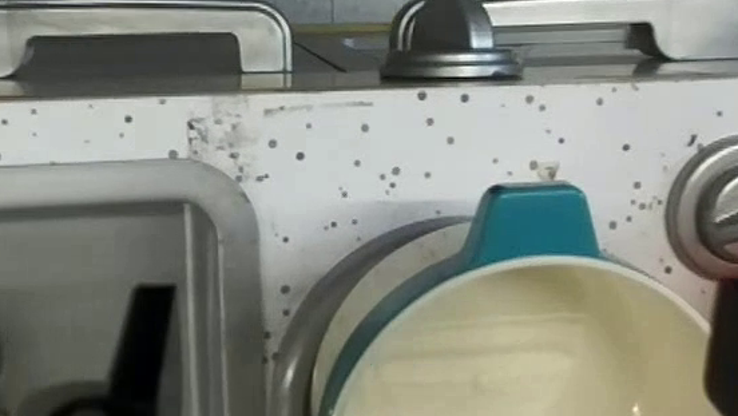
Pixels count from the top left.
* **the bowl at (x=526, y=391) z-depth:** 325 mm
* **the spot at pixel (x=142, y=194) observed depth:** 335 mm
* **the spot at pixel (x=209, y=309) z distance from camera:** 384 mm
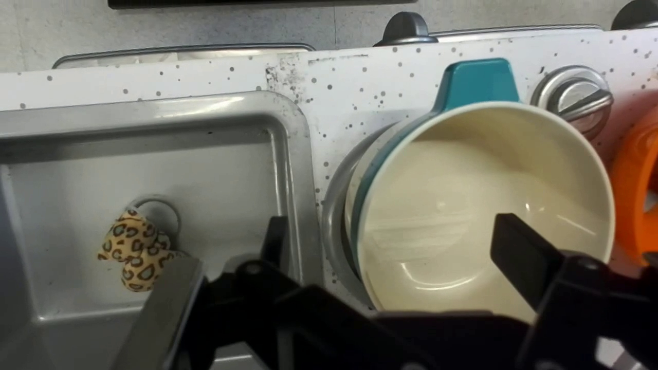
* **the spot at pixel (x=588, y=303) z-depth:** 90 mm
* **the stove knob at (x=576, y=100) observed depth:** 238 mm
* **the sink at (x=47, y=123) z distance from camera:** 226 mm
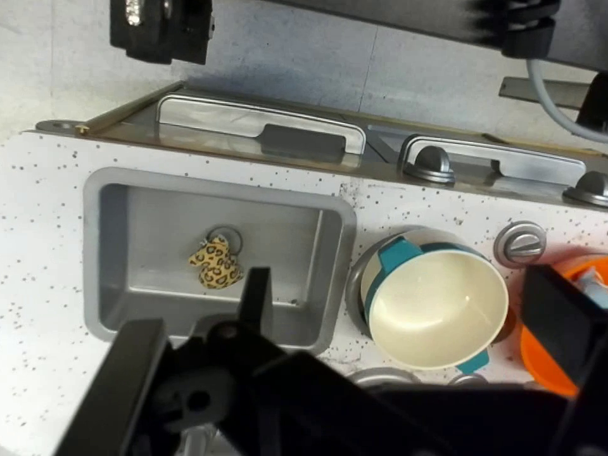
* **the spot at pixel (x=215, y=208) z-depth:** 524 mm
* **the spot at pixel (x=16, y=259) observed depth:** 461 mm
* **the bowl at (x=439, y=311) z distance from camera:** 449 mm
